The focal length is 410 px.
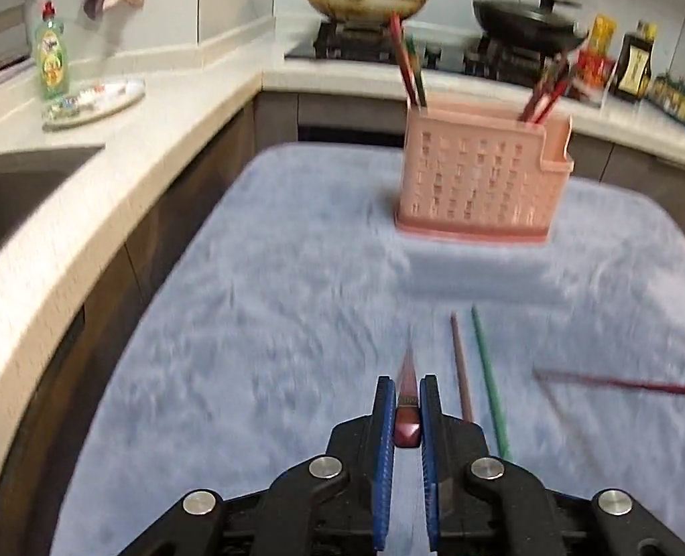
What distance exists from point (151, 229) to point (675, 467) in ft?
1.96

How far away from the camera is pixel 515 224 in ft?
1.42

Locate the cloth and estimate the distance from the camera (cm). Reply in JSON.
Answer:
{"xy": [271, 314], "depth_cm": 36.0}

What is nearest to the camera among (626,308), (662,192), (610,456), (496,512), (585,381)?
(496,512)

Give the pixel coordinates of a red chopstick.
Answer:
(407, 381)

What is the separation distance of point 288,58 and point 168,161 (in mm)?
510

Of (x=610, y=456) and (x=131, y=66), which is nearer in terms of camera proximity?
(x=610, y=456)

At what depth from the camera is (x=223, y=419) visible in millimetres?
281

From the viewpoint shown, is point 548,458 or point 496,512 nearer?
point 496,512

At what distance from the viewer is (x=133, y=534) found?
0.685 feet

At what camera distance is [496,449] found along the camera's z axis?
0.858ft

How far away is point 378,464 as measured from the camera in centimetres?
7.5

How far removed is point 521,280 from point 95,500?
17.05 inches

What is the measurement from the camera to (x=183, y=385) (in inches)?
11.84

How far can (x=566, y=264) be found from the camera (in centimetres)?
41.7

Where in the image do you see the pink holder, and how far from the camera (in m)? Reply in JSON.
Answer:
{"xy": [483, 183], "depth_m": 0.400}

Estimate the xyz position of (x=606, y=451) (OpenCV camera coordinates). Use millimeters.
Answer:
(198, 137, 249)

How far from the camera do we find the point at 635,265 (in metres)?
0.42

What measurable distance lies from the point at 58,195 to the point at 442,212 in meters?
0.43

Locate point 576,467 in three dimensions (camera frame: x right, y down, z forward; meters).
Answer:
(0.167, 0.142, 0.244)
